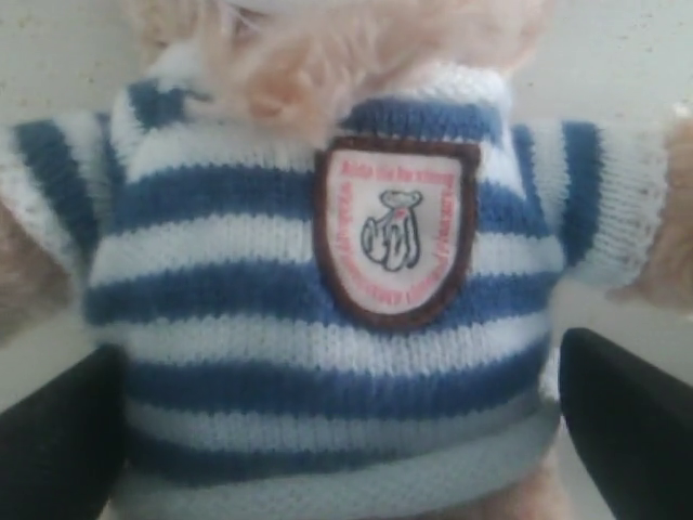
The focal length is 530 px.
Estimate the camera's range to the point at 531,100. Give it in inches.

7.6 inches

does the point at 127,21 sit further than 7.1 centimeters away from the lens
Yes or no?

yes

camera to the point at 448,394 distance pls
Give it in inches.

3.5 inches

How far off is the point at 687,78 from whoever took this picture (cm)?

20.0 centimeters

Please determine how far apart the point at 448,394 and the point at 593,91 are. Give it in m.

0.151 meters

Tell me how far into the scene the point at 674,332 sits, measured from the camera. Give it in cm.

21.2 centimeters

